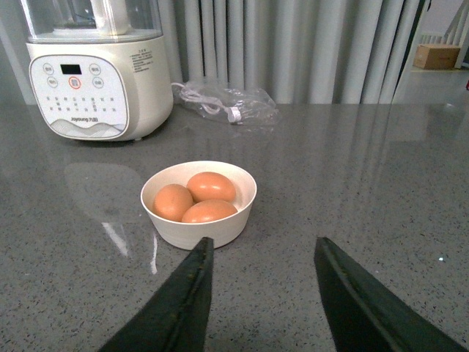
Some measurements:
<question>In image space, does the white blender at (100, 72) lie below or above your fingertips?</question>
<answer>above</answer>
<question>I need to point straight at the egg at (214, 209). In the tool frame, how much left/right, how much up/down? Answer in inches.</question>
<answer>1.1 in left; 3.6 in down</answer>
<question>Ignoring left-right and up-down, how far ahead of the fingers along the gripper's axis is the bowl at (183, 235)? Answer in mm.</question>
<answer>~127 mm</answer>
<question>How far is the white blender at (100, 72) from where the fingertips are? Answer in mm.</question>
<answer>~424 mm</answer>
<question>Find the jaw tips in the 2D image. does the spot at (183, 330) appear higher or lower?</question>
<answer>lower</answer>
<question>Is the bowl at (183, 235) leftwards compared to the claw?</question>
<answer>yes</answer>
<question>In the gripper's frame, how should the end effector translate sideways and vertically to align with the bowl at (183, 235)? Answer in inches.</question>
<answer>2.2 in left; 4.2 in down</answer>
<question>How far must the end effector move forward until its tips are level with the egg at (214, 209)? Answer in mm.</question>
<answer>~148 mm</answer>
